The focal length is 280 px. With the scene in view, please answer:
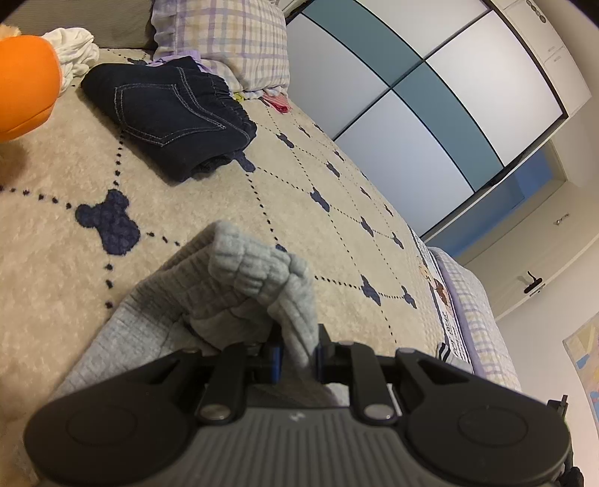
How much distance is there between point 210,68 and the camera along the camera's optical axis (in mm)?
475

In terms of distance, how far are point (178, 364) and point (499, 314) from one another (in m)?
2.324

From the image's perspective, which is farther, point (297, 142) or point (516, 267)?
point (516, 267)

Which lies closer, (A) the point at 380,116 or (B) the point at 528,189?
(A) the point at 380,116

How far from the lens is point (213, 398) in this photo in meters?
0.065

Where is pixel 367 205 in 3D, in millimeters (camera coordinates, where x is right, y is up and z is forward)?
(224, 184, 858)

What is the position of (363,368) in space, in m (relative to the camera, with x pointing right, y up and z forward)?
(0.021, -0.033, 0.082)

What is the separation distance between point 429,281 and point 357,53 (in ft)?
4.471

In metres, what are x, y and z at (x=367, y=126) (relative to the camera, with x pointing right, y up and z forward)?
(0.423, 0.824, 1.501)

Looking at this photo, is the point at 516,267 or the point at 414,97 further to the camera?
the point at 516,267

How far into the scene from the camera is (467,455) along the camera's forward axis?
3.9cm

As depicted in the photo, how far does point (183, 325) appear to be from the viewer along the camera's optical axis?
0.161 meters

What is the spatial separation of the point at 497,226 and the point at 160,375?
3074 millimetres

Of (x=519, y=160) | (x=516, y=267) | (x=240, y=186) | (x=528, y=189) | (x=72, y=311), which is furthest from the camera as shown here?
(x=528, y=189)

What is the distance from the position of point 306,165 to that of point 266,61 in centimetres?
35.7

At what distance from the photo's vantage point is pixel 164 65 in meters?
0.308

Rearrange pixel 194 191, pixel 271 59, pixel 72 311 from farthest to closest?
pixel 271 59 > pixel 194 191 > pixel 72 311

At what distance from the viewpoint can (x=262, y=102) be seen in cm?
75.5

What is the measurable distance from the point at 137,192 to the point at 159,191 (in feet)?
0.092

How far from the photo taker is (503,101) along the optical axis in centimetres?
117.5

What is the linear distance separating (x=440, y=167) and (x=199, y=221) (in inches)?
66.57

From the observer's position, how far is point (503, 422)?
0.045 metres

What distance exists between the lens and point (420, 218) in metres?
1.710
